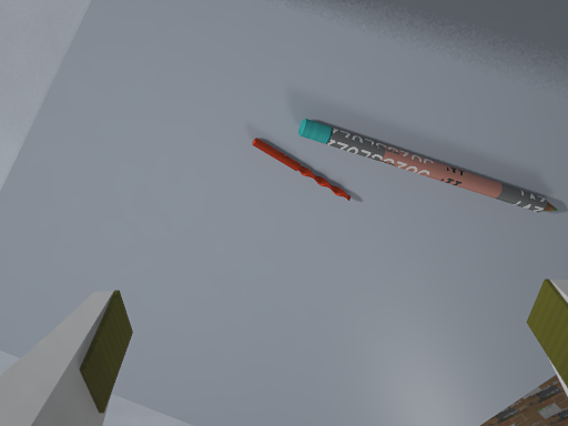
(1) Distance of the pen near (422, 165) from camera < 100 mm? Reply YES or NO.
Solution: NO
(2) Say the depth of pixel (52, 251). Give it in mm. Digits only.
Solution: 223
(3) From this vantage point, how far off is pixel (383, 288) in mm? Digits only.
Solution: 245
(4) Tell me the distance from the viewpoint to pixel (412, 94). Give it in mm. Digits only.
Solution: 190
